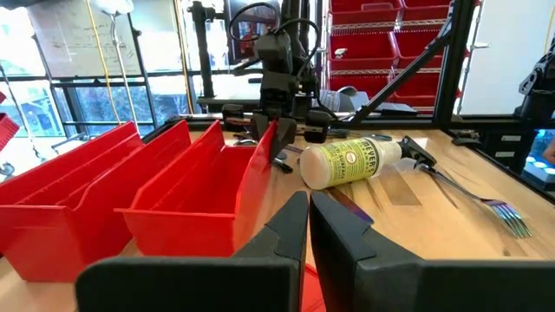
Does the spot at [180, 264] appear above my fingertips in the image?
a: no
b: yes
a: no
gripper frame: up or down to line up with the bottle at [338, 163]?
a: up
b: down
b: down
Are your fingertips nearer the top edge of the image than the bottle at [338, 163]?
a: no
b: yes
a: no
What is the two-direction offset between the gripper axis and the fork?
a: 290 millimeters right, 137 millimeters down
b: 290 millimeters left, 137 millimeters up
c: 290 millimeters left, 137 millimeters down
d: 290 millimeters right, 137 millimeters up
a: 290 millimeters right, 137 millimeters down
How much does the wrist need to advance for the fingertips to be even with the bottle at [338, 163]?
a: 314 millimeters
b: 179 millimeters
a: 314 millimeters
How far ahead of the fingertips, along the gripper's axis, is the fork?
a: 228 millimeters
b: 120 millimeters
a: 228 millimeters
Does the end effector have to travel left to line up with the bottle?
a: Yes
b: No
b: No
